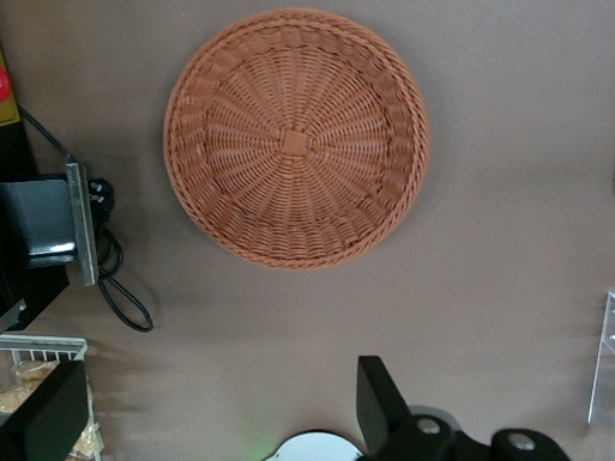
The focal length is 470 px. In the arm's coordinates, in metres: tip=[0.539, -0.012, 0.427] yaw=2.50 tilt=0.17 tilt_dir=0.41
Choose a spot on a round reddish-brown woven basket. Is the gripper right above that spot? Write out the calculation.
Round reddish-brown woven basket: pixel (296, 125)
Where the gripper would land: (301, 147)
Gap right in the picture ≈ -0.006 m
Gap up in the picture ≈ 0.027 m
Picture right, in the arm's axes = (cos(yaw), sin(yaw)) = (cos(2.50), sin(2.50)) = (-0.801, 0.598)
Picture up, in the arm's axes = (-sin(yaw), cos(yaw)) = (-0.598, -0.801)
Move = gap right · picture right + gap up · picture up = -0.006 · (-0.801, 0.598) + 0.027 · (-0.598, -0.801) = (-0.011, -0.025) m
Target = tip + move = (0.539, -0.012) + (-0.011, -0.025) = (0.528, -0.037) m
Distance to move = √((-0.011)² + (-0.025)²) = 0.027 m
Lined up (within 0.02 m)? 0.027 ≥ 0.02, so no
